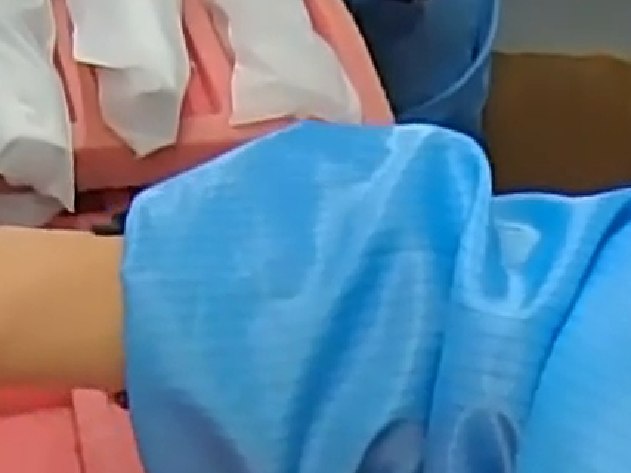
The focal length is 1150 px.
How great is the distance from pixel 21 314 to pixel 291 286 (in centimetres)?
8.2

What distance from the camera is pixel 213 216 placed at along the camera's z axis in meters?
0.364

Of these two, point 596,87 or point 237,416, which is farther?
point 596,87

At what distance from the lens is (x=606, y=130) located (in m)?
1.290

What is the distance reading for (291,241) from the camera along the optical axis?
0.364 metres

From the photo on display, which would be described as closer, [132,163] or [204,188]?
[204,188]

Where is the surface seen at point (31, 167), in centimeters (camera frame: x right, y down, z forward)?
(-13.7, -3.3, 54.8)

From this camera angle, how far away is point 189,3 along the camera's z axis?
0.709 metres

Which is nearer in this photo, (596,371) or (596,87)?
(596,371)

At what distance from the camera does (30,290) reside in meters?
0.345

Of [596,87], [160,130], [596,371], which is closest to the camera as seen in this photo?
[596,371]

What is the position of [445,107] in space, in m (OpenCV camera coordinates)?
(0.134, -0.135, 1.219)

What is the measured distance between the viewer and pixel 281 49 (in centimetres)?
63.2

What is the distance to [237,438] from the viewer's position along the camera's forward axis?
1.135 ft

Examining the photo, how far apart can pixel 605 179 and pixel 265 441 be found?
3.336ft

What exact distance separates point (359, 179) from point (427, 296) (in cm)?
4.8

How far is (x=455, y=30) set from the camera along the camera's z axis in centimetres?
115.4

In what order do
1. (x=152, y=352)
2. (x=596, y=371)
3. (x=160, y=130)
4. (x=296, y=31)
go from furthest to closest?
(x=296, y=31) → (x=160, y=130) → (x=152, y=352) → (x=596, y=371)

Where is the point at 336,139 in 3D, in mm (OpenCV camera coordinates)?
(7, -34, 404)

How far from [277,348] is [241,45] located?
12.88 inches

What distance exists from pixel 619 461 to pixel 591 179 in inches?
40.99

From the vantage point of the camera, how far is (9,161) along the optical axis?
0.541 metres

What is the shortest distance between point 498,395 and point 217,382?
0.261 ft
